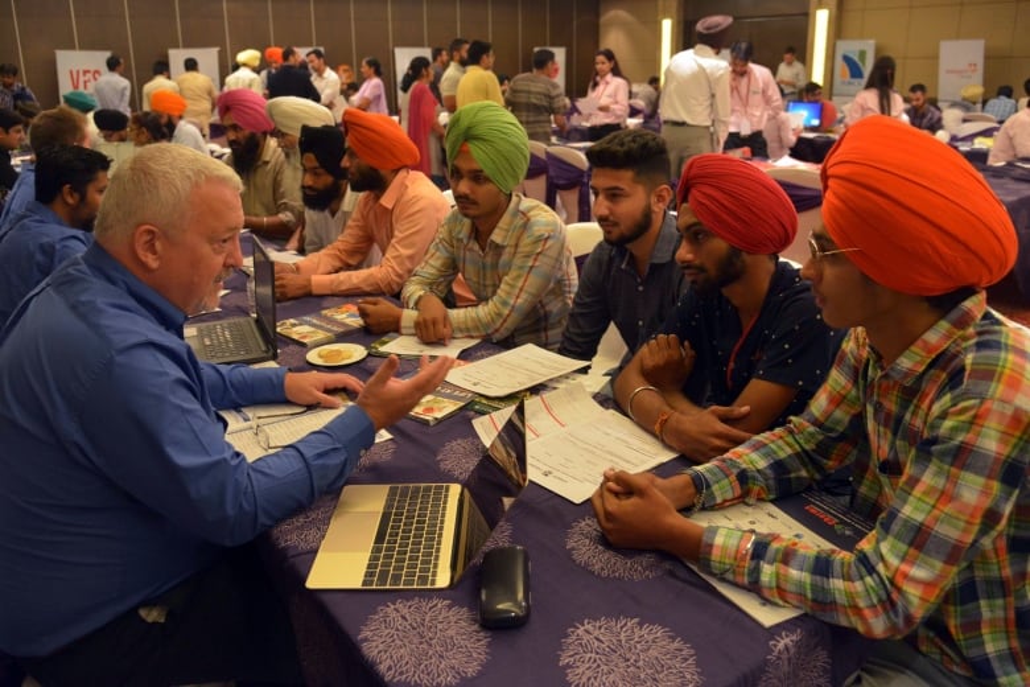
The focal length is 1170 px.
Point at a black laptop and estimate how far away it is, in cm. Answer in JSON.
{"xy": [242, 326], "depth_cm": 312.7}
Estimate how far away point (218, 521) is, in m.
1.918
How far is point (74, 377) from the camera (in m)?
1.860
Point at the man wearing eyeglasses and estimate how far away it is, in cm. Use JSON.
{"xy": [890, 430], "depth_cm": 193.1}
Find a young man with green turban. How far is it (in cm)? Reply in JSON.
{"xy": [487, 247], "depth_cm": 328.8}
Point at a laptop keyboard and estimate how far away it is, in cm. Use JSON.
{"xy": [404, 541], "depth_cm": 197.8}
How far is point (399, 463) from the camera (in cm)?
225.2
